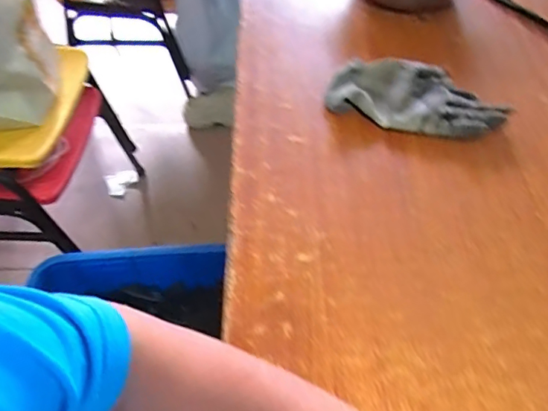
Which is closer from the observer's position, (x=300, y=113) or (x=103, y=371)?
(x=103, y=371)

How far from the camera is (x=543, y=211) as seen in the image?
48.3 centimetres

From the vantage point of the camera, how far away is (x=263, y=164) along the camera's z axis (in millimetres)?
522

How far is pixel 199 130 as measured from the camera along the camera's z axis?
4.619ft

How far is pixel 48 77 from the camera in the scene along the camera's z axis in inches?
32.53

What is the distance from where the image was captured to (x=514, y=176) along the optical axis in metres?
0.510

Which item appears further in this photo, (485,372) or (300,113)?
(300,113)

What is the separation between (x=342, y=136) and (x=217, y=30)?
3.043 ft

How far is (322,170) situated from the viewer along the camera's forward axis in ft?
1.708

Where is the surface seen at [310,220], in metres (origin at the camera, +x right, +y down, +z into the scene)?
(0.037, 0.015, 0.478)

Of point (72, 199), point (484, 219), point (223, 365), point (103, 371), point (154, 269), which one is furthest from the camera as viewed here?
point (72, 199)

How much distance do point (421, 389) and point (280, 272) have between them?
15.1cm

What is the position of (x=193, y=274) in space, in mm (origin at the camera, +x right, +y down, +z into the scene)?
(-142, 122, 847)

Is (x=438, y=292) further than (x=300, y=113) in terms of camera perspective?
No

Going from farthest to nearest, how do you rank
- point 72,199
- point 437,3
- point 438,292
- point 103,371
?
point 72,199, point 437,3, point 438,292, point 103,371

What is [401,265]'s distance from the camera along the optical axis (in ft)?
1.473

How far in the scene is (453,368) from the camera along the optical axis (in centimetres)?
38.7

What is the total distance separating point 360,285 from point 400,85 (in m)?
0.271

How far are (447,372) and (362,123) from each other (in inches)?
11.51

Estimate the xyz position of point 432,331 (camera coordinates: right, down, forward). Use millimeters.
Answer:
(135, 108, 408)

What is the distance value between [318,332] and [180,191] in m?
0.977

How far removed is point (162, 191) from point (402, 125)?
887 mm

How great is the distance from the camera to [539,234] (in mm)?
462
